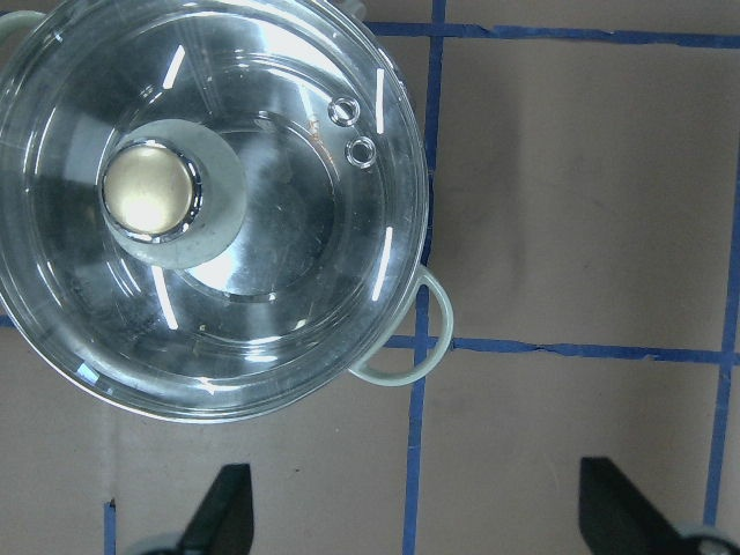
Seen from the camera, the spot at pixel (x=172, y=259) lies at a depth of 25 centimeters.
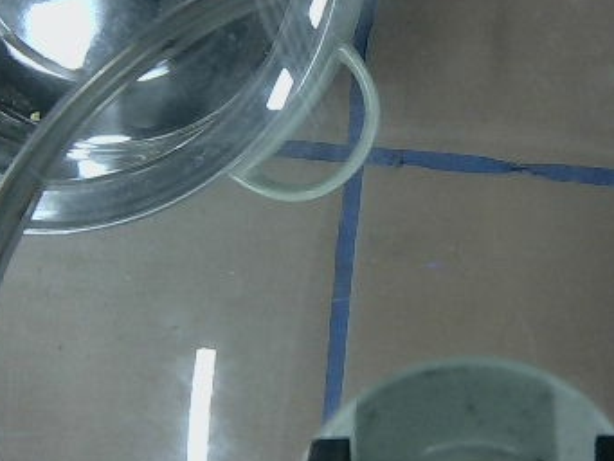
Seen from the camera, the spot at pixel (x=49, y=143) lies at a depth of 19 centimeters.
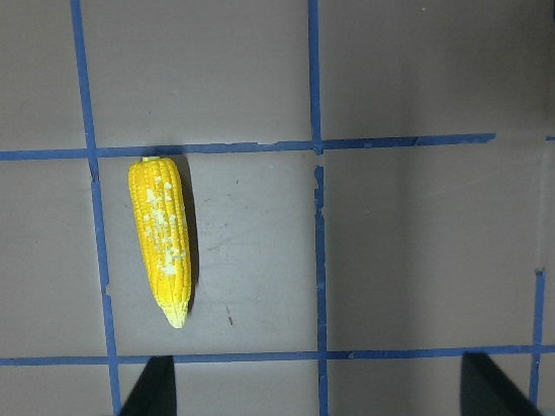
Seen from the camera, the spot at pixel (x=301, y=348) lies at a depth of 53 centimeters.
